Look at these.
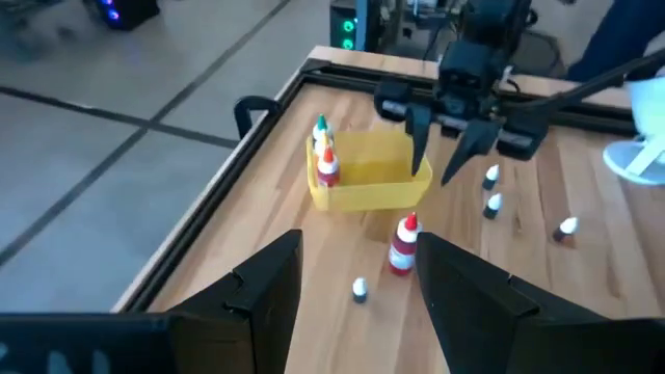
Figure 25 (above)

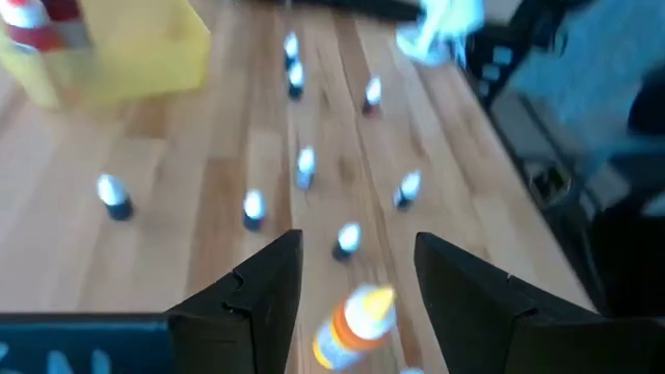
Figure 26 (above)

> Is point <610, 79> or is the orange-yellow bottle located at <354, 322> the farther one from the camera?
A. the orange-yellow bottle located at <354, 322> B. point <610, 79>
B. point <610, 79>
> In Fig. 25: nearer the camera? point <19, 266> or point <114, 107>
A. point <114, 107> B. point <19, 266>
B. point <19, 266>
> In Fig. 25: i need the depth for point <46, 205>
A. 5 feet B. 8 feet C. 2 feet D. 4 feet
A. 5 feet
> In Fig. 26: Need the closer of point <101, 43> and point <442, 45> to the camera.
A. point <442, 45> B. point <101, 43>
B. point <101, 43>
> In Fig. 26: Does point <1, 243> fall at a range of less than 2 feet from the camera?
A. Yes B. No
A. Yes
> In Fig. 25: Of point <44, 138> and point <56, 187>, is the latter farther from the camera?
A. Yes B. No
B. No
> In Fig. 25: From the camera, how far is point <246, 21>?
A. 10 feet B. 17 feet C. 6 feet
A. 10 feet
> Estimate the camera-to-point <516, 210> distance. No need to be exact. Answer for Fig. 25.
2 feet.
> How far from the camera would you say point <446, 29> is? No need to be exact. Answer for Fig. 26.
2 feet.
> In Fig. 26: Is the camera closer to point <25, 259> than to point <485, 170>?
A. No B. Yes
B. Yes
